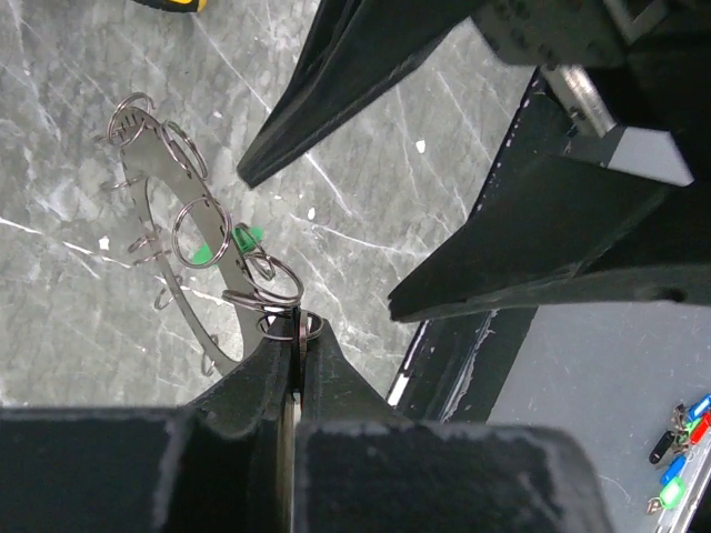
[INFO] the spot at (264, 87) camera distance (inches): 12.7
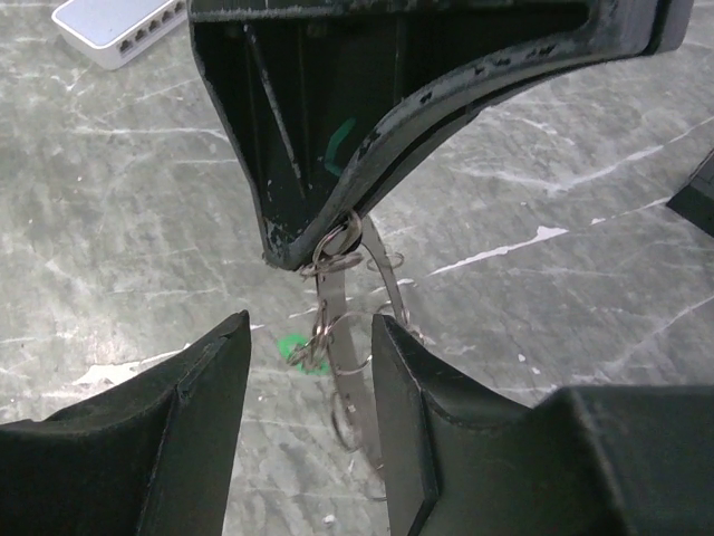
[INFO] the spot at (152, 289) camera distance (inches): 12.1
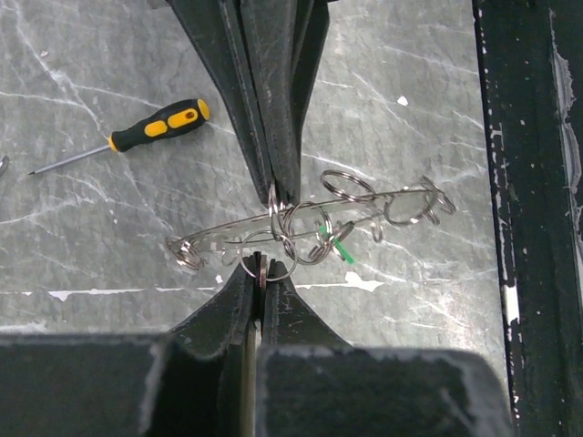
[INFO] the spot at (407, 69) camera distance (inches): 15.1
